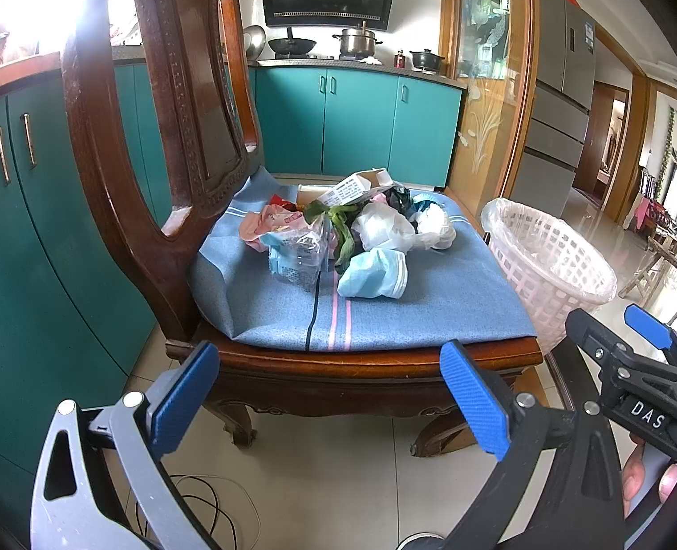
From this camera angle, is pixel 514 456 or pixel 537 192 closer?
pixel 514 456

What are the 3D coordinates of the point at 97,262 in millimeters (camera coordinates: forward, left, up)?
(415, 512, 21)

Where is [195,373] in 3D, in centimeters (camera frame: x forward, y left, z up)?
(8.6, 5.2, -3.7)

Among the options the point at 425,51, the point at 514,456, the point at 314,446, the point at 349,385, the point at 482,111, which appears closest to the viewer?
the point at 514,456

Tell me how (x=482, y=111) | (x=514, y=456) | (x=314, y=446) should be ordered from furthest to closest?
(x=482, y=111) > (x=314, y=446) > (x=514, y=456)

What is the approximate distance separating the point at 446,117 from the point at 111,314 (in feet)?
6.19

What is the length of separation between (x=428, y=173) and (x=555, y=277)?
1594 millimetres

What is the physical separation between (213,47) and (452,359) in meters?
0.45

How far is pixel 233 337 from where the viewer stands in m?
0.23

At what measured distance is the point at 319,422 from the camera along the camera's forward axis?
0.58 meters

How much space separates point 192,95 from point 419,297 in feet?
1.17

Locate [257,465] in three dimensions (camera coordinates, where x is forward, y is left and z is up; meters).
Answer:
(0.471, 0.172, -0.417)

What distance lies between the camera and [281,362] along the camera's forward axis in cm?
23.7

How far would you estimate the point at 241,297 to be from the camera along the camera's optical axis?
0.951 feet

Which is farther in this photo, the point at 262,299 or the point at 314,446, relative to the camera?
the point at 314,446

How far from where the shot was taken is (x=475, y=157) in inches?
51.89

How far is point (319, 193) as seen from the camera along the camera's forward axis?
0.42 meters

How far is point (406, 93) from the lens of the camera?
1.34m

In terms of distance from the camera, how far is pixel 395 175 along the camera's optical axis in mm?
1693

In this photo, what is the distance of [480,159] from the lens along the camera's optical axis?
1267 millimetres

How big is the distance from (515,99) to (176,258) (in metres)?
1.39

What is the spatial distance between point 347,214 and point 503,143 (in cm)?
119.6

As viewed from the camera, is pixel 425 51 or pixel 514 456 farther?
pixel 425 51
